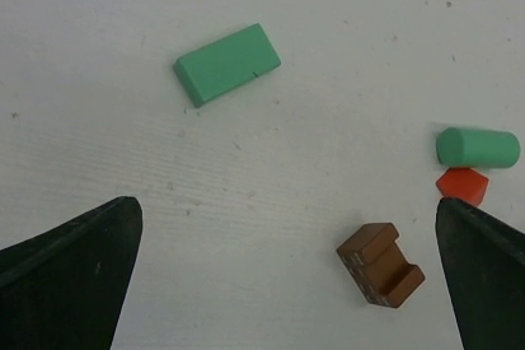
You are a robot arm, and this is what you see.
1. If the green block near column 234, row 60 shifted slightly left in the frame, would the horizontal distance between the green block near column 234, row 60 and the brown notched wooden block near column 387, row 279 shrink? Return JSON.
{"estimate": "no"}
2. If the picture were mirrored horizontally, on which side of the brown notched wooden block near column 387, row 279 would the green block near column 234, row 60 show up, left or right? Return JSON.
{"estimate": "right"}
